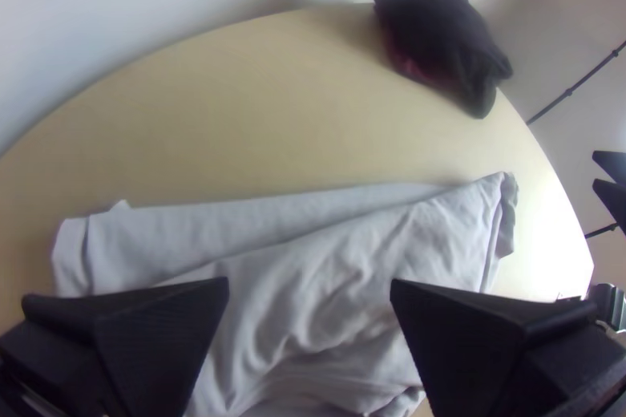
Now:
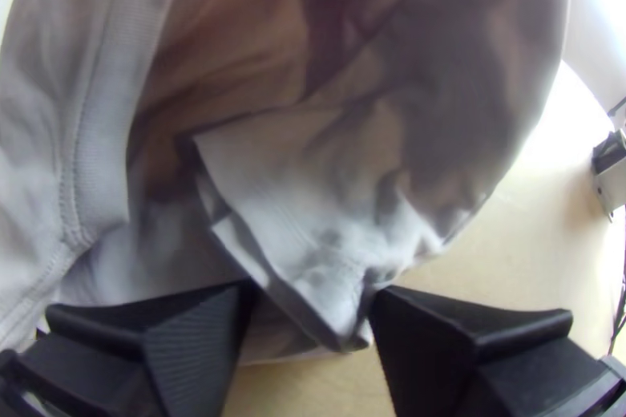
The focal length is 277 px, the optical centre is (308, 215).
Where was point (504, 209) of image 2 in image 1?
hidden
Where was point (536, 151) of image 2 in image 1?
hidden
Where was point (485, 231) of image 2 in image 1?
hidden
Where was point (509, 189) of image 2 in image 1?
hidden
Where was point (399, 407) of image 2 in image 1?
on the gripper
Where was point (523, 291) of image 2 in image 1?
hidden
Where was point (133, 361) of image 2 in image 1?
on the gripper
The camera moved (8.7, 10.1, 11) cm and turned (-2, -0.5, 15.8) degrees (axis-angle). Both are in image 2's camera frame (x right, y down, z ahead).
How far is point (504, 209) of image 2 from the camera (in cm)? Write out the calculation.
Same point in image 1: hidden, so can't triangulate
Estimated depth ≈ 14.5 cm
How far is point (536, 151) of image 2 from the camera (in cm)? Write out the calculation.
Same point in image 1: hidden, so can't triangulate
Estimated depth ≈ 16.9 cm
